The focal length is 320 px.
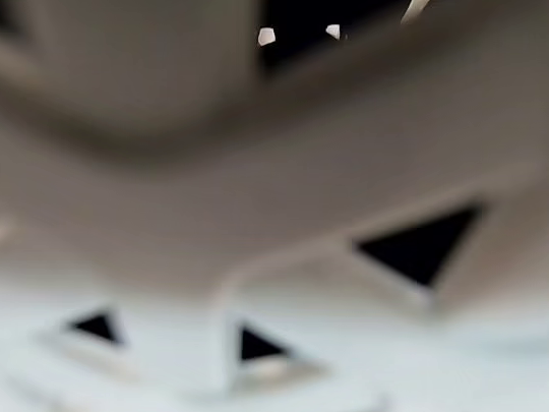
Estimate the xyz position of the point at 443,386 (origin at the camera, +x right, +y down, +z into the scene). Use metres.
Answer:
(0.038, 0.040, 0.069)

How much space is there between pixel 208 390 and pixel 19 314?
0.044 meters

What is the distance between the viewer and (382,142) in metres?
0.071

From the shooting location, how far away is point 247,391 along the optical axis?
0.235 ft

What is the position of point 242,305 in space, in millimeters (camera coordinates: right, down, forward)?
(-7, 23, 72)

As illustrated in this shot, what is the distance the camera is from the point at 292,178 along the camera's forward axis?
0.072 meters

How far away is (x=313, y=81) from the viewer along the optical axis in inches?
2.95

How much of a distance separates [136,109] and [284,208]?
3.6cm

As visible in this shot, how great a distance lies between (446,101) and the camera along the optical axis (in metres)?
0.070

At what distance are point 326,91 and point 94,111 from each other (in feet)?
0.159

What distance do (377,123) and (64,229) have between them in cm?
7.0

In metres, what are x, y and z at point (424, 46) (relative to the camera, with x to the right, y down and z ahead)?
(0.033, -0.035, 0.073)

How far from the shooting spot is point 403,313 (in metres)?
0.069

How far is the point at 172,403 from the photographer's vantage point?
0.237ft

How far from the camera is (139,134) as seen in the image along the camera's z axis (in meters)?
0.067

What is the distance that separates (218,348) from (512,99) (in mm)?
83

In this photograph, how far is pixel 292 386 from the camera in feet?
0.233

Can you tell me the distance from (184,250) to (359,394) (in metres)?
0.051
